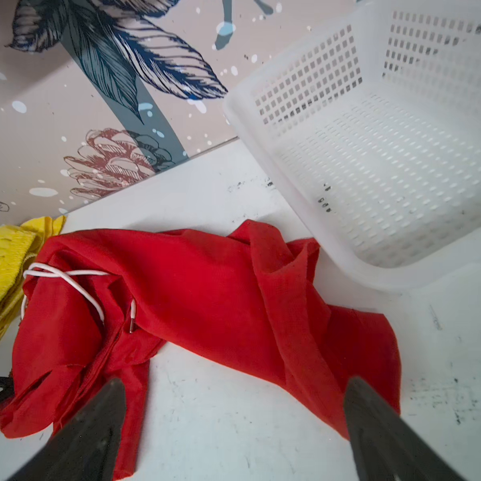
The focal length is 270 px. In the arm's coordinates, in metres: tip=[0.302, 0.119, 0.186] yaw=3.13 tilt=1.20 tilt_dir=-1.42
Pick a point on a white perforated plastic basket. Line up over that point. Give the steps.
White perforated plastic basket: at (431, 127)
Where the gripper would land: (318, 439)
Gap right in the picture ~ 0.202 m
Gap up in the picture ~ 0.293 m
Picture right, in the arm's axes = (cos(yaw), sin(yaw)) = (cos(3.13), sin(3.13)) = (-1.000, 0.012)
Picture up, in the arm's axes = (-sin(yaw), cos(yaw)) = (-0.012, -1.000)
Move = gap right * picture right + gap up * picture up = 0.202 * (-1.000, 0.012) + 0.293 * (-0.012, -1.000) = (-0.206, -0.291) m
Goal = tip + move = (0.302, 0.119) + (-0.206, -0.291) = (0.096, -0.172) m
Distance to move = sqrt((-0.206)**2 + (-0.291)**2) = 0.357 m
Lined up before the move (within 0.02 m)? 0.357 >= 0.02, so no
